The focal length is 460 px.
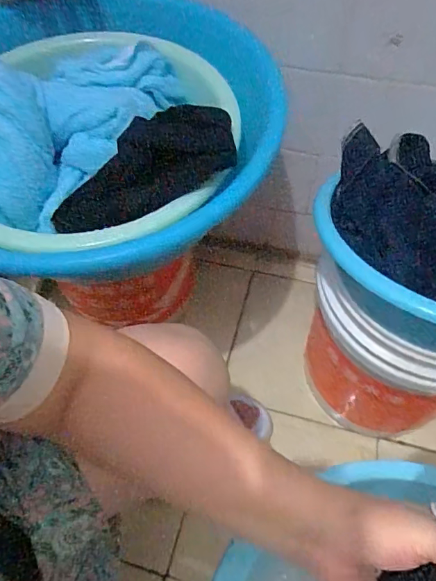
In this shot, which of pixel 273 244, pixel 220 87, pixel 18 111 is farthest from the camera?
pixel 273 244

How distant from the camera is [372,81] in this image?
69.2cm

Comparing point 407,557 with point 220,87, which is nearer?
point 407,557

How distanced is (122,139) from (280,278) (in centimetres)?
61.5

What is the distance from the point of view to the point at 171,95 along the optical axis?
0.57m

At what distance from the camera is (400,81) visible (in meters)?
0.68

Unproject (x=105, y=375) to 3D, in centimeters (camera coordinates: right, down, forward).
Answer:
(-7.9, 6.0, 32.2)

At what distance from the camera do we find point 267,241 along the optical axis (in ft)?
3.31

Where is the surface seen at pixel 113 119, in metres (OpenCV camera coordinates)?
(-0.117, -0.191, 0.506)

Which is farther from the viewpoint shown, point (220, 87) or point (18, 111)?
point (220, 87)

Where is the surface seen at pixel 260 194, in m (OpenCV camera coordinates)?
(0.085, -0.195, 0.918)

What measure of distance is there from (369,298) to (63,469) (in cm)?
36.6

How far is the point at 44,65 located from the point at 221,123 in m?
0.25

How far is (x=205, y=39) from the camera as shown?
2.156 ft

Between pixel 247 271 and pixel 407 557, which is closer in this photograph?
pixel 407 557

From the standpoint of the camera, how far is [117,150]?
51.0 cm

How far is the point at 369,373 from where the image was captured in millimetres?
635

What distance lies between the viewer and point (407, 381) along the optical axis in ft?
1.92

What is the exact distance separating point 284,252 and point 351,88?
15.33 inches

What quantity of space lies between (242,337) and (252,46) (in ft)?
2.04

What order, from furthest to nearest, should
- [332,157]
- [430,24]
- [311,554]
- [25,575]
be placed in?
[332,157]
[430,24]
[25,575]
[311,554]

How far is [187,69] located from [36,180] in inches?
9.17

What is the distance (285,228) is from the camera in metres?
0.97
